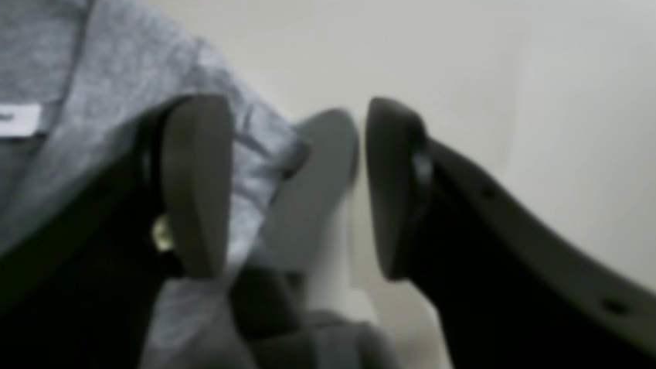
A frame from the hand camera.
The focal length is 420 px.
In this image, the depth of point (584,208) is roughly 0.126 m.
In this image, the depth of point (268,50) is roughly 0.123 m.
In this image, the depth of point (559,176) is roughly 0.125 m.
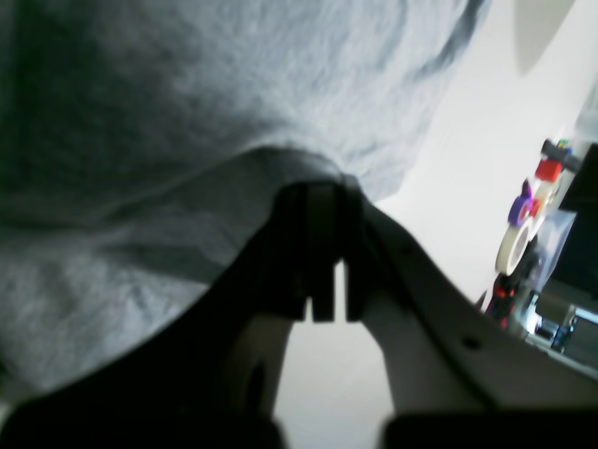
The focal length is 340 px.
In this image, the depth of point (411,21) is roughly 0.193 m.
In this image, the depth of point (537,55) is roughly 0.387 m.
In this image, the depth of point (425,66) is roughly 0.214 m.
